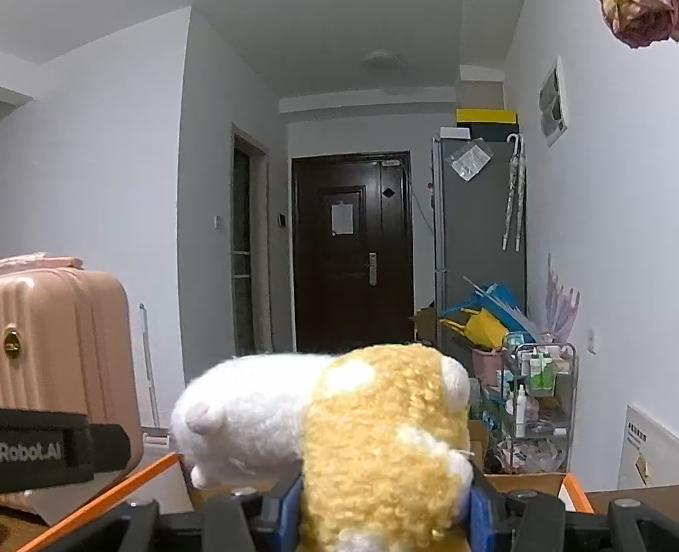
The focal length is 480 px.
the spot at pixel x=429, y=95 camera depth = 429cm
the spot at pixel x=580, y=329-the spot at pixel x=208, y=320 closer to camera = the spot at pixel x=580, y=329
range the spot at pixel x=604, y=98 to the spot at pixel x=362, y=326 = 360cm
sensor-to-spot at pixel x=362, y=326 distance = 470cm
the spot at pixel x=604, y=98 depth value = 133cm
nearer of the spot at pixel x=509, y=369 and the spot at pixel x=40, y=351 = the spot at pixel x=40, y=351
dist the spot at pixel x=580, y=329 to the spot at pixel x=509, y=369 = 40cm
